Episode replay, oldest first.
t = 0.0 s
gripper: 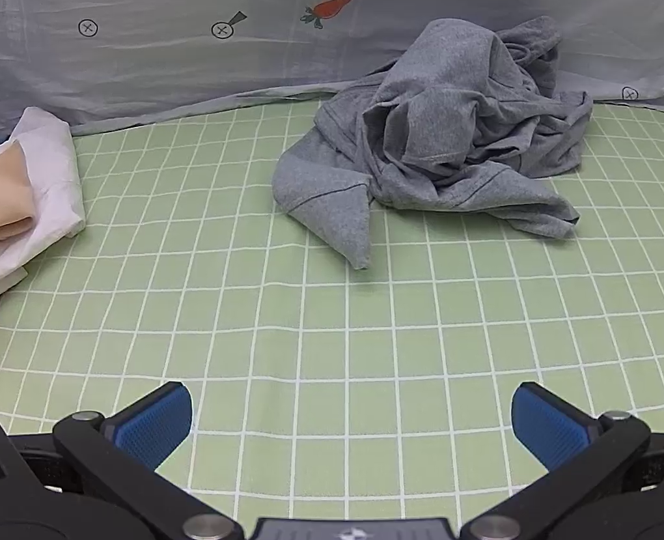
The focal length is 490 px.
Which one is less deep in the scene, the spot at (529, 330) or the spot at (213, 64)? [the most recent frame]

spot at (529, 330)

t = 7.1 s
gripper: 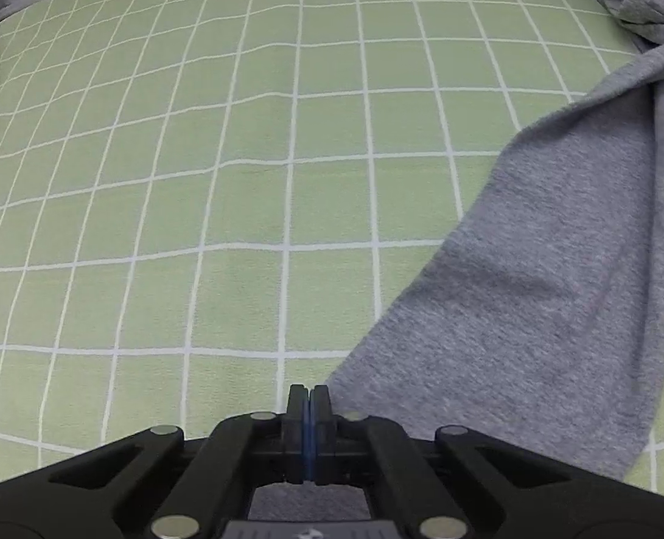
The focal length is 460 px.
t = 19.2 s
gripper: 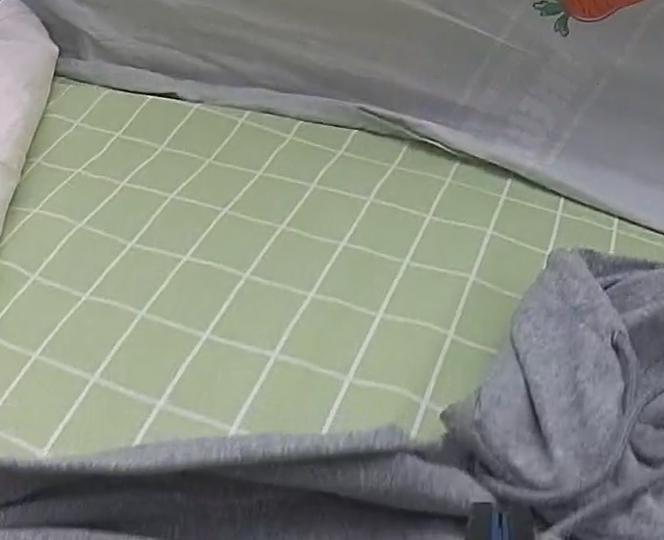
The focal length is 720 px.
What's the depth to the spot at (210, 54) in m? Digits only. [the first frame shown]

0.596

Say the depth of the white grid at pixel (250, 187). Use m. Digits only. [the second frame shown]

0.211

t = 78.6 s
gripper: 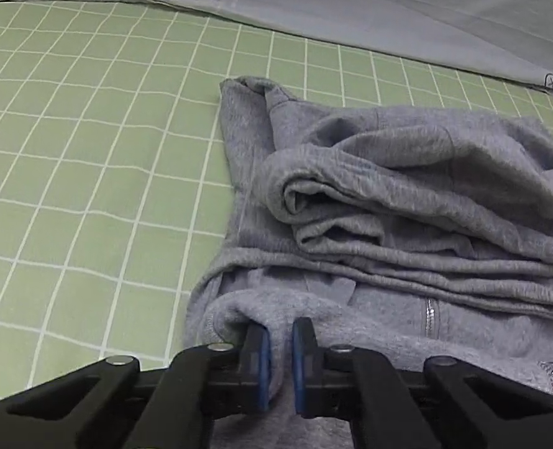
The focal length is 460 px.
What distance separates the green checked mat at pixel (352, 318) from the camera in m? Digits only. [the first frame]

0.407

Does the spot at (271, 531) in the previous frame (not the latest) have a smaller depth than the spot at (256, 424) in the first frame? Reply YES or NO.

YES.

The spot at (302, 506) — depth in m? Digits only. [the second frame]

0.145

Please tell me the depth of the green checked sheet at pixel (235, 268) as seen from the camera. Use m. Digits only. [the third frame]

0.395

